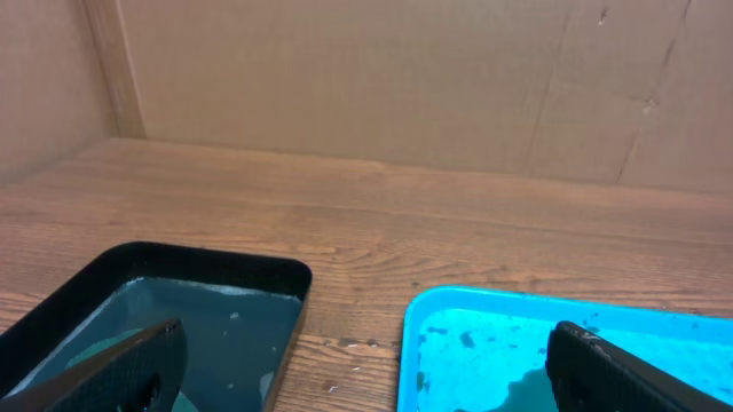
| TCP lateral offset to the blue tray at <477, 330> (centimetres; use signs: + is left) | -9.1 |
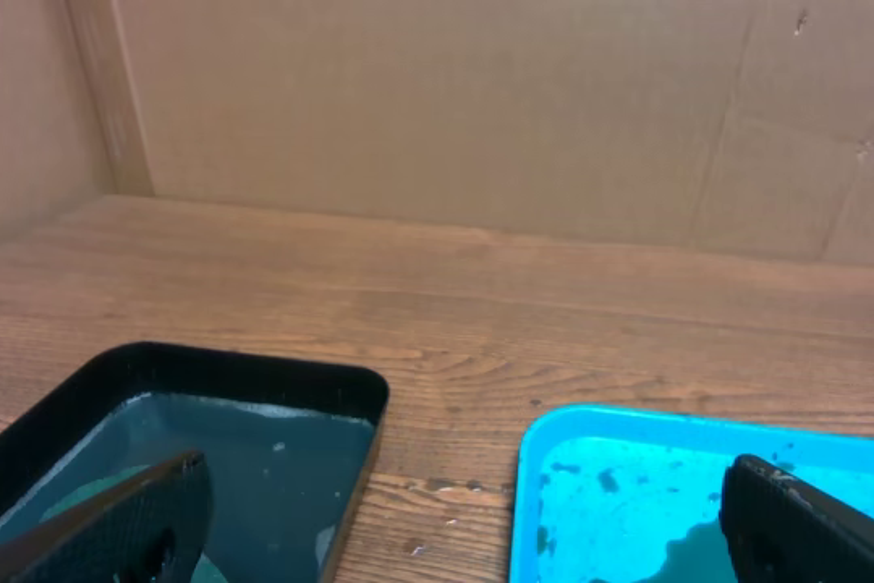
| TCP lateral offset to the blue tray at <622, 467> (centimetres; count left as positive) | -9.1 |
